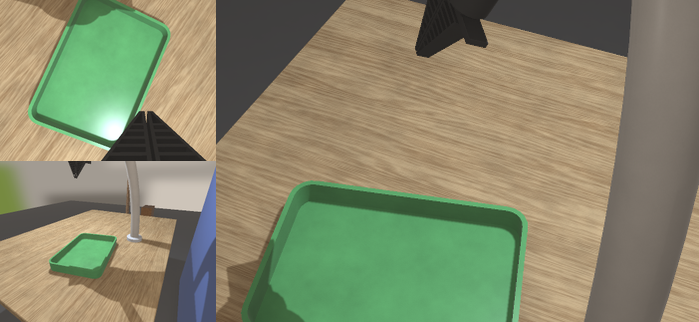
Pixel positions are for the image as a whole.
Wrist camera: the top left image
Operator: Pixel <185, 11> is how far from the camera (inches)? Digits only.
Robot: 19.0
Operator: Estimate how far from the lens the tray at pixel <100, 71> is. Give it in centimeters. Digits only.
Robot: 47.3
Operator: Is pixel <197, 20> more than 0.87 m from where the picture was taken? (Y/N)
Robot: N
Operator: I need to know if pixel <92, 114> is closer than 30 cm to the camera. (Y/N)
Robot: N
